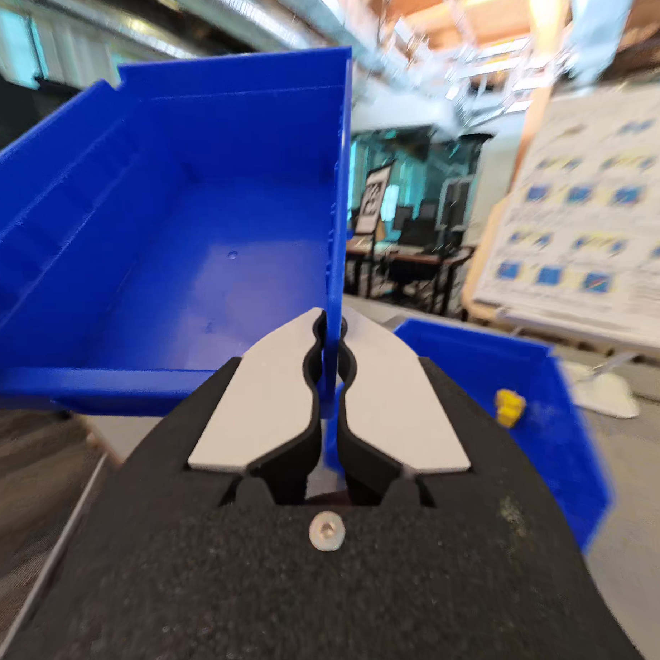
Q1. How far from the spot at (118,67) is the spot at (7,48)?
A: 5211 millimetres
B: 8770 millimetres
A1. A

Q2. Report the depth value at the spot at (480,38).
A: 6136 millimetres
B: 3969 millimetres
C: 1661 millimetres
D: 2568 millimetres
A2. B

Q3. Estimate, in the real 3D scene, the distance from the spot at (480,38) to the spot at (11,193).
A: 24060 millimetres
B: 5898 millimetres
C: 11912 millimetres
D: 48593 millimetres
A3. B

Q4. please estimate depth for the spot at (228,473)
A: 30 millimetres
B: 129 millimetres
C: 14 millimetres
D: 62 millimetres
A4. D

